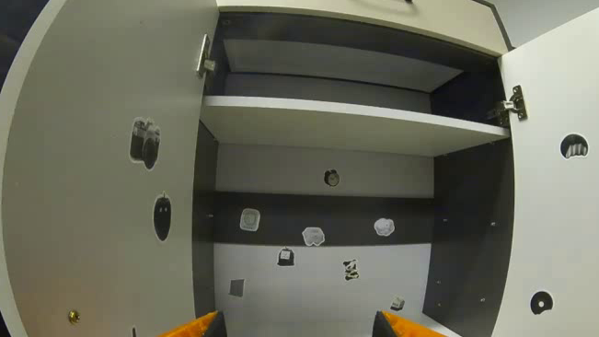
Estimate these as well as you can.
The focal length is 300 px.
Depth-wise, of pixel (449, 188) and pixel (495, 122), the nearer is pixel (495, 122).
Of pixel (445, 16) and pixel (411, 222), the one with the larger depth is pixel (411, 222).
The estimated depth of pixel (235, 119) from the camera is 41 centimeters.
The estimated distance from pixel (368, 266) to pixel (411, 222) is 15 centimeters.
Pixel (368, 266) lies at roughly 60 centimeters from the camera.
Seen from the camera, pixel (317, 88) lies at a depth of 63 centimeters.
